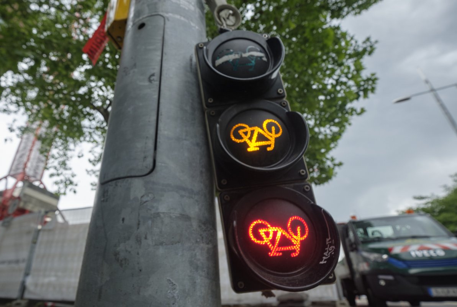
width of the black traffic light housing at (261, 168)?
=> 5.1 inches
Compute the depth of the illuminated bicycle pictogram at (279, 234) in camera coordinates.
=> 16.1 inches
Range to the top traffic light lens?
=> 19.8 inches
Distance of the illuminated bicycle pictogram at (279, 234) relative to the black traffic light housing at (261, 168)?
=> 3.6 inches
Estimate the physical length of the illuminated bicycle pictogram at (279, 234) from the picture.
=> 2.9 inches
Counting whichever dimension is longest, which is bigger, the top traffic light lens or the black traffic light housing at (261, 168)?
=> the black traffic light housing
